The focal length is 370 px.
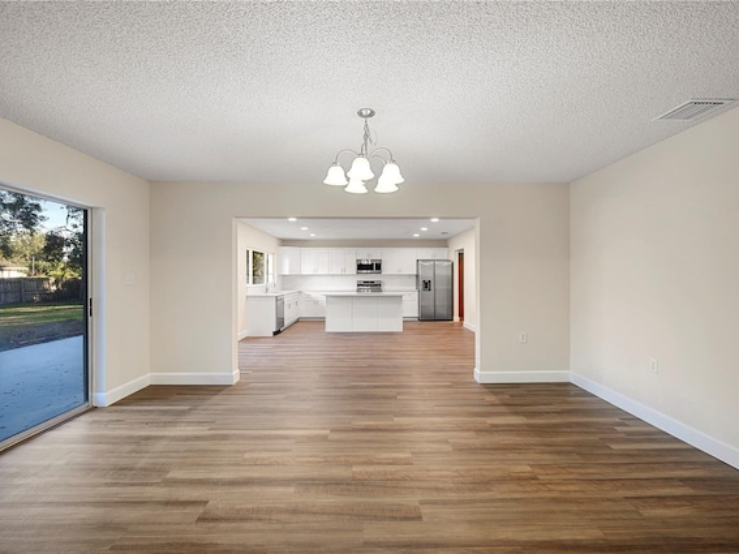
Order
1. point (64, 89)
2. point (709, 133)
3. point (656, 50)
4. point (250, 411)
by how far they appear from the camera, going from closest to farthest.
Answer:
point (656, 50), point (64, 89), point (709, 133), point (250, 411)

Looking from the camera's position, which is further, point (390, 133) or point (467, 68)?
point (390, 133)

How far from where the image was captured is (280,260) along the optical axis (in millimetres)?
10304

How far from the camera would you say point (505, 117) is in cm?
259

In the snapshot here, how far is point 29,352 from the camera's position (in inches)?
122

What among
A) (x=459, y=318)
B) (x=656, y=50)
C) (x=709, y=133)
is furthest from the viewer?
(x=459, y=318)

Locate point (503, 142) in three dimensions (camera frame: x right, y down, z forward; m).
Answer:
(1.11, -1.11, 3.07)

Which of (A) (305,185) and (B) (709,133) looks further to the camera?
(A) (305,185)

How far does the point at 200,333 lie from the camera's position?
4365mm

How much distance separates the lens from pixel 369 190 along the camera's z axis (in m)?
4.30

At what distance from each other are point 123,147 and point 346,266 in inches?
293

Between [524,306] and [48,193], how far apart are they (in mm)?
4787

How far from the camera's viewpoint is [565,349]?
4.45 meters

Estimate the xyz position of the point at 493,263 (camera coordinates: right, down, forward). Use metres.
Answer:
(1.47, -0.15, 4.42)

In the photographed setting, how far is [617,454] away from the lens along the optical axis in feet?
8.69

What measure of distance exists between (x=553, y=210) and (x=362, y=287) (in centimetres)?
677

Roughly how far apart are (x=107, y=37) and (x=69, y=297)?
2693 millimetres

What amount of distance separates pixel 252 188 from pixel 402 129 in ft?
7.42

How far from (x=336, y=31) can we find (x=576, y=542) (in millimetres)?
2648

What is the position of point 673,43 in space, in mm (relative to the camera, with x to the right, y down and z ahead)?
(1443, -1108, 1762)

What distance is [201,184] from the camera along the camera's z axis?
436 cm

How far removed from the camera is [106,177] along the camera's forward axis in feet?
12.1

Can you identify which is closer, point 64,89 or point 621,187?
point 64,89
